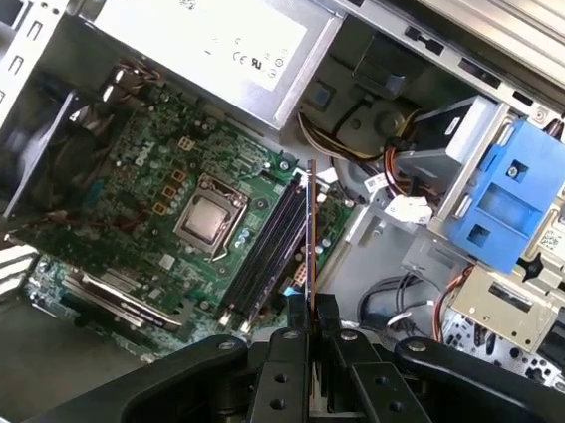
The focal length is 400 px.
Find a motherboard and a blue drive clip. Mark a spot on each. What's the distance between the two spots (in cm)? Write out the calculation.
Motherboard: pixel (177, 251), depth ≈ 38.5 cm
Blue drive clip: pixel (521, 174), depth ≈ 22.9 cm
Gap in the image plane ≈ 25.1 cm
Depth gap = 38.5 - 22.9 = 15.6 cm
Straight-line distance = √(gap in the image plane² + depth gap²) = √(25.1² + 15.6²) = 29.6 cm
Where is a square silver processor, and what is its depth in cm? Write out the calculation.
Position in the image: (215, 206)
Edge pixels: (194, 246), (227, 185)
Apparent size = √((227 - 194)² + (246 - 185)²) = 69 px
Actual size ≈ 6.6 cm
Distance = focal length · actual size / apparent size = 400 · 6.6 / 69 = 38.3 cm
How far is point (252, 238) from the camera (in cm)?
38.4
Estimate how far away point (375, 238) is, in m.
0.400
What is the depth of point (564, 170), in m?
0.225
